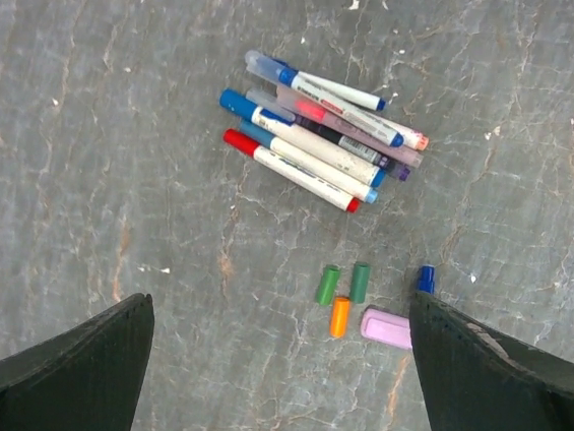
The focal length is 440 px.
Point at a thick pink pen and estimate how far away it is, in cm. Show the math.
Position in the image: (298, 104)
Endpoints: (277, 93), (420, 163)
Span in pixels = √((420 - 277)² + (163 - 93)²) = 159 px
Actual span ≈ 12.0 cm
Depth = focal length × actual span / span in pixels = 440 × 12.0 / 159 = 33.2 cm
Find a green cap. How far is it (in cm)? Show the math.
Position in the image: (324, 295)
Endpoints: (321, 305), (333, 265)
Span in pixels = √((333 - 321)² + (305 - 265)²) = 42 px
Actual span ≈ 3.4 cm
Depth = focal length × actual span / span in pixels = 440 × 3.4 / 42 = 35.6 cm
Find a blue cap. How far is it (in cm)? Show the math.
Position in the image: (250, 129)
Endpoints: (240, 124), (270, 141)
Span in pixels = √((270 - 240)² + (141 - 124)²) = 34 px
Actual span ≈ 2.8 cm
Depth = focal length × actual span / span in pixels = 440 × 2.8 / 34 = 36.2 cm
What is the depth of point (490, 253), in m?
0.330
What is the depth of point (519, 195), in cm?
32.1
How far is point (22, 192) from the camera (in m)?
0.419
